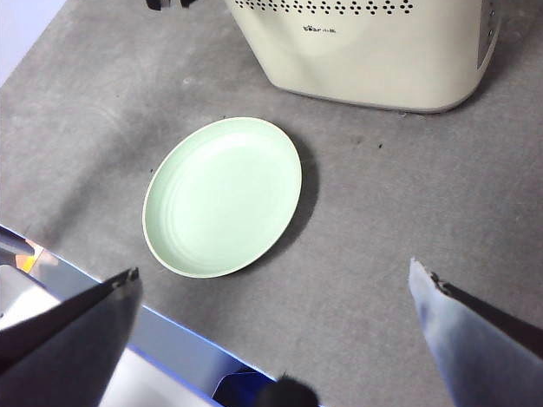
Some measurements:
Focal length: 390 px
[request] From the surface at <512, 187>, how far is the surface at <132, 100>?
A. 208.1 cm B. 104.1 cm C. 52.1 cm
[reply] C
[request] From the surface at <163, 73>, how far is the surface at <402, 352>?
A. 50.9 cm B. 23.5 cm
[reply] A
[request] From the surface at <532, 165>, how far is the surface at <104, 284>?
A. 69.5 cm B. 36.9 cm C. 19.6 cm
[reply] B
